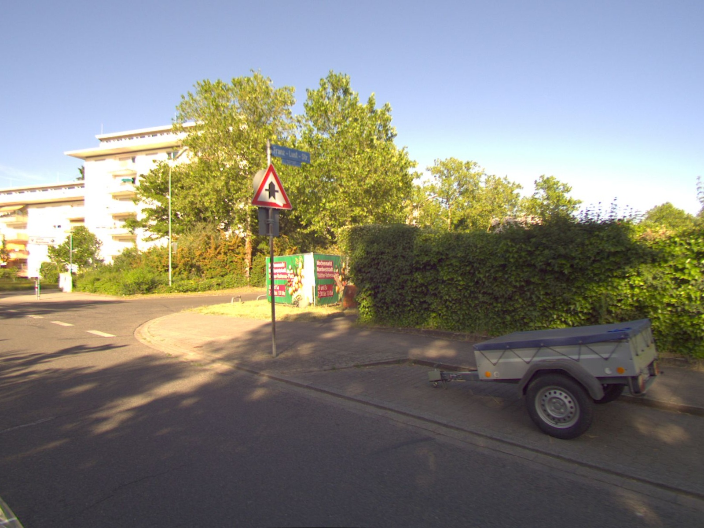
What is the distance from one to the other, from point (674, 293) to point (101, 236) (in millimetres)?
65952

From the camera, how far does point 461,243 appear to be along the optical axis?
8.74 metres

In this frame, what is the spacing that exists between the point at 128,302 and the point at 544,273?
13.5 metres

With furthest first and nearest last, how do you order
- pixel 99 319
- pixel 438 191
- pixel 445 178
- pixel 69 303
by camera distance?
pixel 438 191, pixel 445 178, pixel 69 303, pixel 99 319

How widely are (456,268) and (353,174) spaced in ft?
54.6

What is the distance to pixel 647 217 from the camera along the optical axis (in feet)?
22.9

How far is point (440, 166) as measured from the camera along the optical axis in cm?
5119

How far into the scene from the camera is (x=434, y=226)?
9667 mm

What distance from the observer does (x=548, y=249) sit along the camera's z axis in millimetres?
7801

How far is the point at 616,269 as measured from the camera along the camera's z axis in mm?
7110

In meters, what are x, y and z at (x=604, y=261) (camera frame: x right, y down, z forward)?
(3.97, -0.04, 7.23)

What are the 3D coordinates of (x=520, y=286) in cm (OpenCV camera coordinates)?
(302, 40, 816)

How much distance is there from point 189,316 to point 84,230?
57061 mm

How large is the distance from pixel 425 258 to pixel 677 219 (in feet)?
13.6

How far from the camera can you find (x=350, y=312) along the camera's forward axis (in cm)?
994

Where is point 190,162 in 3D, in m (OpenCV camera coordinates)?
(-10.65, -6.47, 28.18)

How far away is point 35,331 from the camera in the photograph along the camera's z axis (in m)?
8.38

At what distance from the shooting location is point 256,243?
32465 mm

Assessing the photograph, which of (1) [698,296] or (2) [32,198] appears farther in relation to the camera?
(2) [32,198]

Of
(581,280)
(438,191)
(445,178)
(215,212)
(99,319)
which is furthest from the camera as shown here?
(438,191)

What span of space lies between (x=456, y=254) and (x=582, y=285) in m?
2.26

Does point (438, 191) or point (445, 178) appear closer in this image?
point (445, 178)

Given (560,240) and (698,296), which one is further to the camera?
(560,240)
